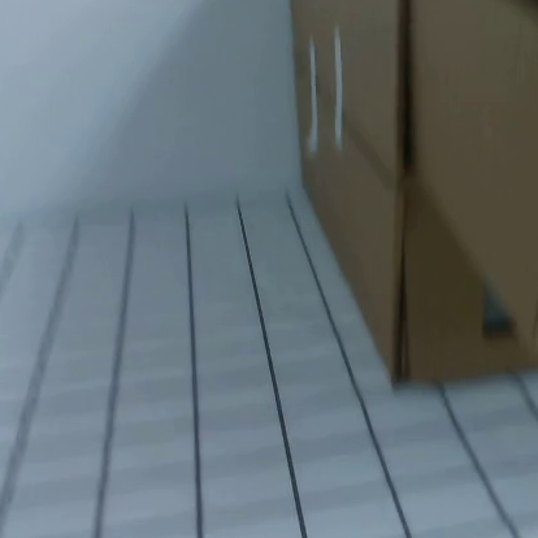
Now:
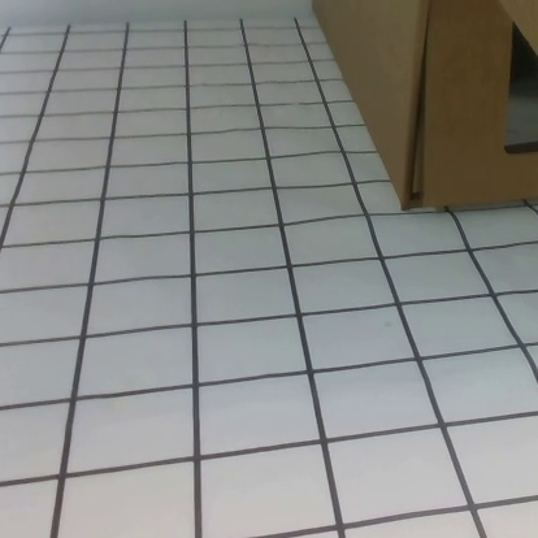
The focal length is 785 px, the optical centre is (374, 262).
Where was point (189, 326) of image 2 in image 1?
[194, 515]
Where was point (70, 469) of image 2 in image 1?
out of view
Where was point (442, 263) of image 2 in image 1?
[430, 436]
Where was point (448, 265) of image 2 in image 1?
[436, 438]
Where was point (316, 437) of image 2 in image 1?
out of view
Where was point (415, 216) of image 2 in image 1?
[403, 391]
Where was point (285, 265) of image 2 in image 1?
[283, 447]
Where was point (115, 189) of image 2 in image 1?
[124, 380]
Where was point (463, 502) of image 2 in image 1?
out of view
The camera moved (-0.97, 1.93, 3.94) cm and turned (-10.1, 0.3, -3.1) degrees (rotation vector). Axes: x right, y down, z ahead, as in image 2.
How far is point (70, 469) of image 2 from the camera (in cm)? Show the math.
In image 1: out of view, so can't triangulate
Estimated depth ≈ 29.0 cm
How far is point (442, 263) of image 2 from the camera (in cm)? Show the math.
In image 1: (430, 436)
Lens distortion: small
Without the rotation = (430, 436) rotated by (10.1, -0.3, 3.1) degrees = (419, 297)
Shift in y = 297 − 263 = 34 px
Pixels from centre = 297 − 262 = 35 px
Depth = (focal length × move down − pixels from centre × move ahead) ÷ shift = (785 × 1.93 − 35 × 3.94) ÷ 34 = (1515.05 − 137.9) ÷ 34 = 1377.15 ÷ 34 = 40.5 cm
